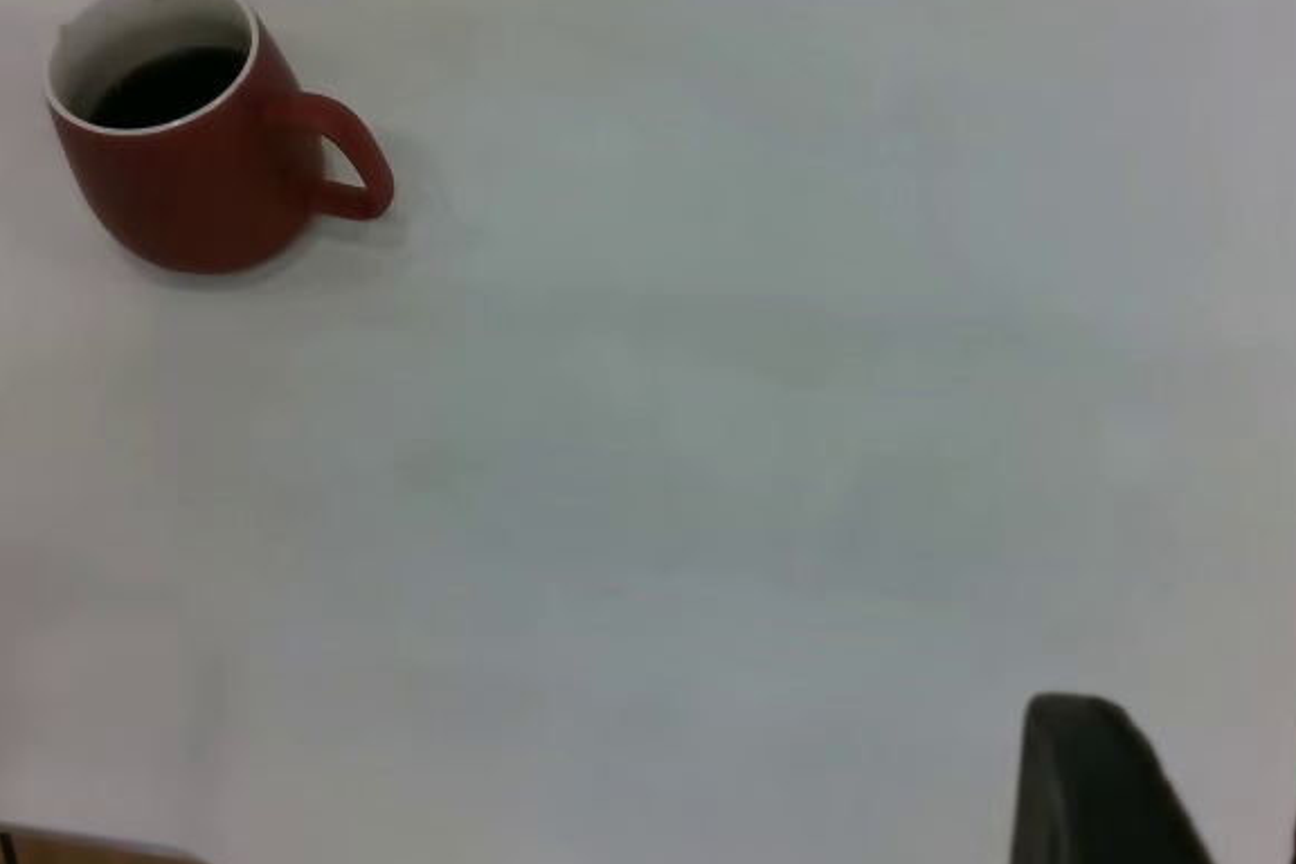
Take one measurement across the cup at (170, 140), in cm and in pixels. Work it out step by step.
Real size ≈ 9.4 cm
Edges: (79, 186), (292, 80)
Apparent size = √((292 - 79)² + (186 - 80)²) = 238 px
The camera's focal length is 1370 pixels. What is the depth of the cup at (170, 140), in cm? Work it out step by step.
Distance from the camera = focal length × real size / apparent size = 1370 × 9.4 / 238 = 54.1 cm
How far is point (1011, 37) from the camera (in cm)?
64.7
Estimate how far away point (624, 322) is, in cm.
56.5
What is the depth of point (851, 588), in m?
0.509
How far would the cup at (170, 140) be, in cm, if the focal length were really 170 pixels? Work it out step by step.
Distance from the camera = focal length × real size / apparent size = 170 × 9.4 / 238 = 6.7 cm
